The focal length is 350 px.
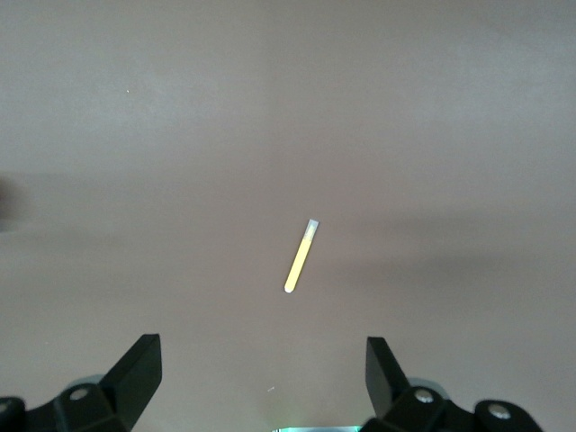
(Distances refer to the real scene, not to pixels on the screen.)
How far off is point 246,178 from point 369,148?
0.202 m

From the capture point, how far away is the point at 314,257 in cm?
58.9

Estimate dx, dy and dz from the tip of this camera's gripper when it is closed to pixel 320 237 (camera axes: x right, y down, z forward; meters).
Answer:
(0.062, -0.027, 0.418)

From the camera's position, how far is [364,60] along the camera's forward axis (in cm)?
52.3

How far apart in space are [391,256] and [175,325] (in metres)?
0.394

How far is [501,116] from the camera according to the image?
541 millimetres

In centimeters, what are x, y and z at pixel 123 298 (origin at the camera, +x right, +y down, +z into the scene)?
(-29.0, 14.1, 60.3)

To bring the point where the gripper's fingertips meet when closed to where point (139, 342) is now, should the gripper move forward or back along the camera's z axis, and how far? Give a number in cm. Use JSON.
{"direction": "back", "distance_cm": 2.4}

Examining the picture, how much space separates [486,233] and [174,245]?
52.5 centimetres

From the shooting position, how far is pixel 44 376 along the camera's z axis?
635 millimetres

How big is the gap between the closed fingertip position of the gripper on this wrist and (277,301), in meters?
0.451

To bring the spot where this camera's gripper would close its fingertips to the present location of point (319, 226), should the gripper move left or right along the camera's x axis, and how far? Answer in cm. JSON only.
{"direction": "right", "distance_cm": 5.8}

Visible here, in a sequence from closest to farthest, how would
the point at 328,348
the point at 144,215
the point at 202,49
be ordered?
the point at 202,49 → the point at 144,215 → the point at 328,348

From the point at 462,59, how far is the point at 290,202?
1.119 ft

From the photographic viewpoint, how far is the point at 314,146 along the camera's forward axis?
55.0 cm

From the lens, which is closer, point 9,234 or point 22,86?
point 22,86

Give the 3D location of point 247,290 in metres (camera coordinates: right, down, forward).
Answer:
(-0.075, 0.126, 0.601)

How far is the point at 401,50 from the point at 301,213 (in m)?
0.291

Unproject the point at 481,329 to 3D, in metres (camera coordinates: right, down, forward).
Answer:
(0.343, 0.202, 0.621)

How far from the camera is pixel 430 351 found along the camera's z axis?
24.78 inches

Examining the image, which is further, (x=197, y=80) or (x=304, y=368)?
(x=304, y=368)

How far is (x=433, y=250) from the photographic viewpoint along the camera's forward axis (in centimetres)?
58.8

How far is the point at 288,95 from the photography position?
533mm

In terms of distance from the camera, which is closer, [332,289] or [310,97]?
[310,97]

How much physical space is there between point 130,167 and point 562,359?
83.3 cm

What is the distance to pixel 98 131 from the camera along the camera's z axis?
543 mm

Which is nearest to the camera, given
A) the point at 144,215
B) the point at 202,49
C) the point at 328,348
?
the point at 202,49
